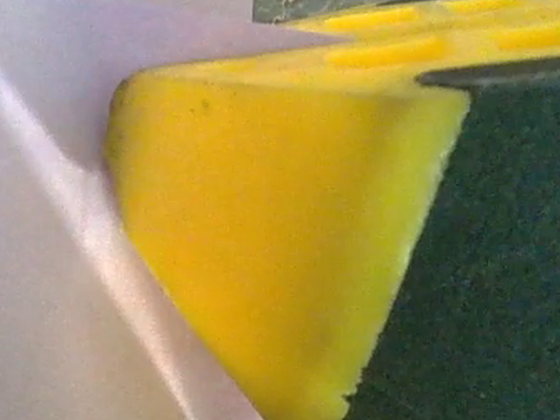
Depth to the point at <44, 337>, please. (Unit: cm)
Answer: Approx. 7.1cm
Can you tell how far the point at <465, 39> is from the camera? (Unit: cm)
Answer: Approx. 6.4cm
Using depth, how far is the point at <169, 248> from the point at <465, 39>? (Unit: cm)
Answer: Approx. 3.5cm
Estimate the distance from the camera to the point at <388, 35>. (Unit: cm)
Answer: Approx. 7.0cm
